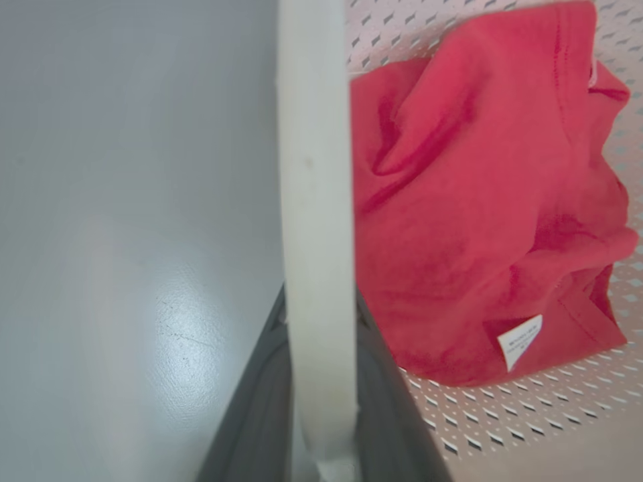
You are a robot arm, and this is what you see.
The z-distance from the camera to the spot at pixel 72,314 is 17.5 centimeters.
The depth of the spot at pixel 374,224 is 16.0 centimeters.
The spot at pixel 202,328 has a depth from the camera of 19.5 centimeters.
